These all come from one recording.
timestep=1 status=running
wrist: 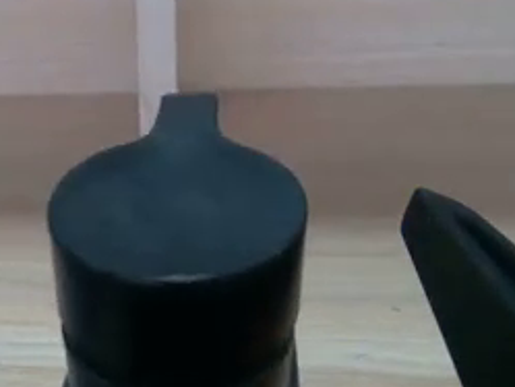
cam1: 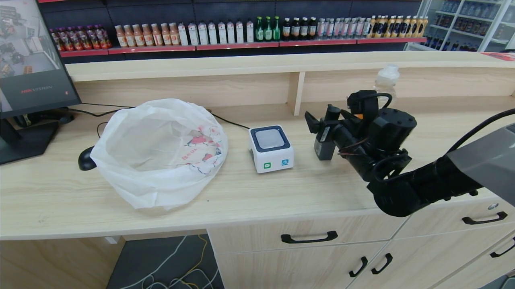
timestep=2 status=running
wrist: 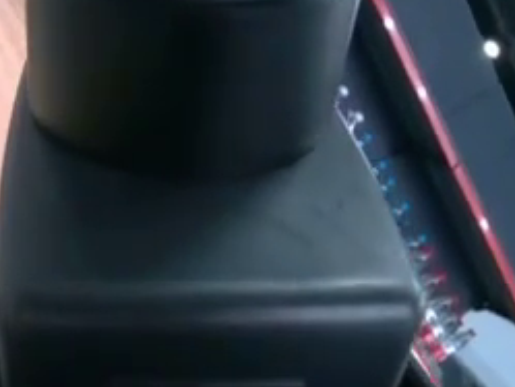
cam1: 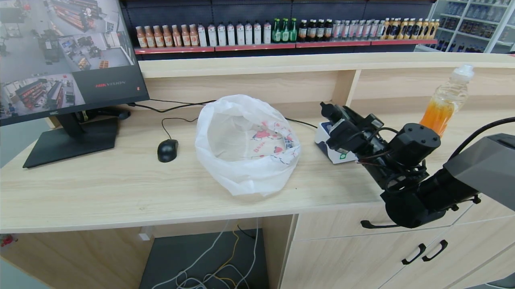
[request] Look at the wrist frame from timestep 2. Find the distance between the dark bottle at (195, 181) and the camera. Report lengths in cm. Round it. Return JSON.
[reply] {"result_cm": 7}
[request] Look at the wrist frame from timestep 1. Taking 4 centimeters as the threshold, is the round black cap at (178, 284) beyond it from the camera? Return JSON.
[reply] {"result": true}
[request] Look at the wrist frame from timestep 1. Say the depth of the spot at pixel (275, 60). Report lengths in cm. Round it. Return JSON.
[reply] {"result_cm": 40}
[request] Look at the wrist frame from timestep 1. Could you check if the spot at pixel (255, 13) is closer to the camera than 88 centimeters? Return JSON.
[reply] {"result": true}
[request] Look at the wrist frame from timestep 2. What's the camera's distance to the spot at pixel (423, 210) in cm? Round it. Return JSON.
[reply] {"result_cm": 235}
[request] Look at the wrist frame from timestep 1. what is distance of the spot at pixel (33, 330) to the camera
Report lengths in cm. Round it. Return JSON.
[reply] {"result_cm": 25}
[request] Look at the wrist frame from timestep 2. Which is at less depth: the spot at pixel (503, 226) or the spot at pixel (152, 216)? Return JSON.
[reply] {"result": "spot at pixel (152, 216)"}
